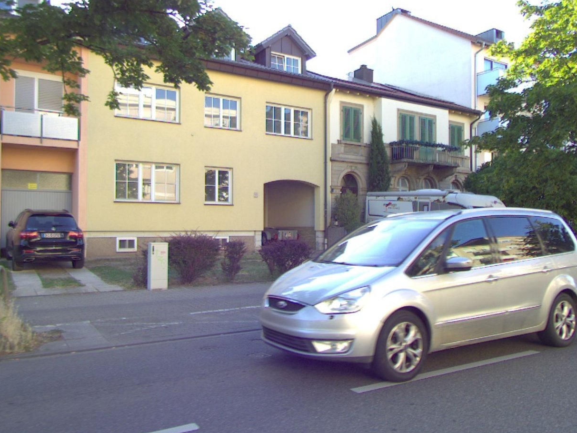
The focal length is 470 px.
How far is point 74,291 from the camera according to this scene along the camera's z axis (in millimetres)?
9459

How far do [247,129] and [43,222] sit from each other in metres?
10.1

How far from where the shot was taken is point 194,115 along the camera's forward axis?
18992mm

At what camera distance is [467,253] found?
5375mm

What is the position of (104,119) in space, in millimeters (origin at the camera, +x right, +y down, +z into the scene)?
(-6818, -3450, 16973)

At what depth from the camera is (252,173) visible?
2044 cm

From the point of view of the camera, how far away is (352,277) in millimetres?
5074

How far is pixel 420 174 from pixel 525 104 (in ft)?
38.2

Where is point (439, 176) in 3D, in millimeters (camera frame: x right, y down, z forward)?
(8299, -2129, 26474)

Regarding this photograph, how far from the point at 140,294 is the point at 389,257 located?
5.78m

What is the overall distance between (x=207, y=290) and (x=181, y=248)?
5.41 ft

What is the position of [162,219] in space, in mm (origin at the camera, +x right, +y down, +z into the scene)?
(-4984, 133, 18129)

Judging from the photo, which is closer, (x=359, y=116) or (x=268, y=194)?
(x=359, y=116)

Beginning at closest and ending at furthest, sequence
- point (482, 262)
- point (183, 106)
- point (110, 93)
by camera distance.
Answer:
point (482, 262)
point (110, 93)
point (183, 106)

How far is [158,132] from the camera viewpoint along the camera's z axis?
711 inches

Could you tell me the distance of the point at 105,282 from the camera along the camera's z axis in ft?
35.0

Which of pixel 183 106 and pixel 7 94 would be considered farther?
pixel 183 106

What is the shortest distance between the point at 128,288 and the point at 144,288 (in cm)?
35

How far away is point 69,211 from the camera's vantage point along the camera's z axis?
57.3 feet

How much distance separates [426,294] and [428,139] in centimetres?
2085

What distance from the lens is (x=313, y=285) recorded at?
5322mm

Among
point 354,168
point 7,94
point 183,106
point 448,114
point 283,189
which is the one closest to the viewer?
point 7,94

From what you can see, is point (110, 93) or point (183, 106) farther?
point (183, 106)
